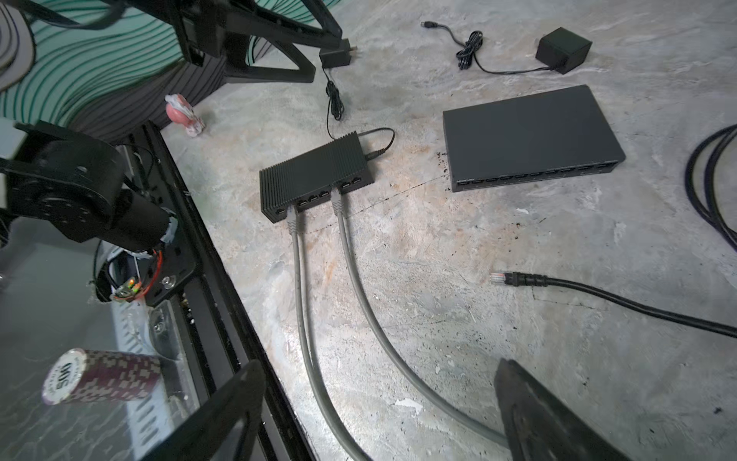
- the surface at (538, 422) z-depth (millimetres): 72
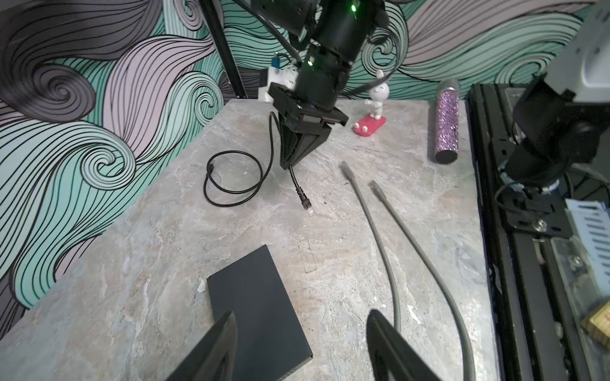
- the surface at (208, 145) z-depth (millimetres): 614
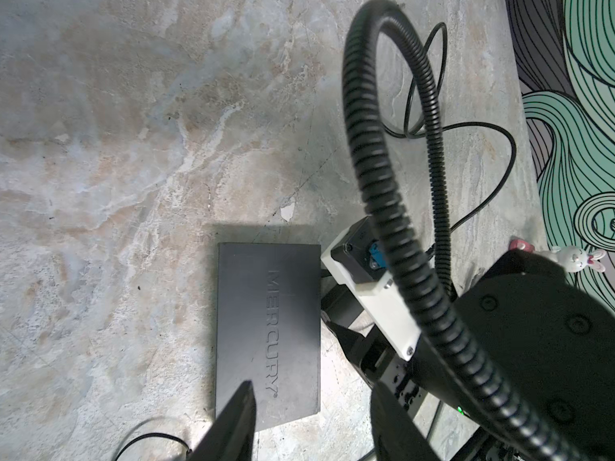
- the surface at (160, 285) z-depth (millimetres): 235
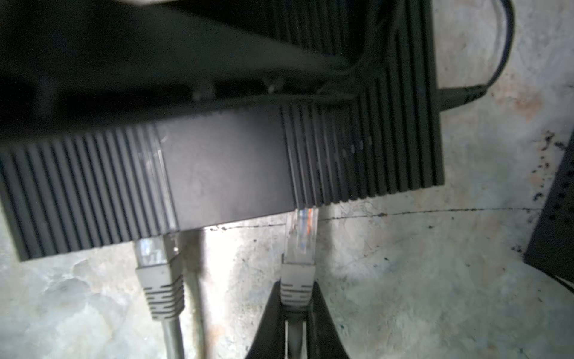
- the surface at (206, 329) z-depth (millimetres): 98
